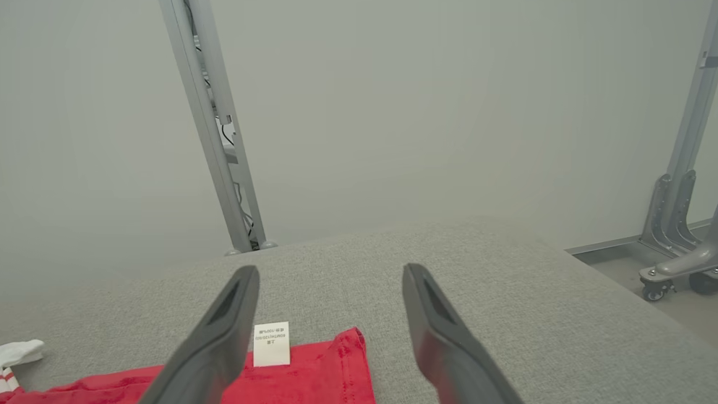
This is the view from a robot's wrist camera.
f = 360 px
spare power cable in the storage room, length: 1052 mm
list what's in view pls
gripper fingers, red cloth, white printed tag, grey fabric surface, metal posts, caster wheels, pale wall
Quick one: the spot at (340, 328) nearer the lens than the spot at (66, 246)? (Y/N)
Y.
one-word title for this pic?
Workspace
Say the depth of the spot at (385, 400). Report lengths in cm. Roughly is fine.
Approximately 21 centimetres.
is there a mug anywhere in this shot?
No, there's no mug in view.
How far does the metal post at (210, 121) lie from the point of view of this shot (cm)? Roughly is fine.
Approximately 64 centimetres.
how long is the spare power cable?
The spare power cable is 1052 mm long.
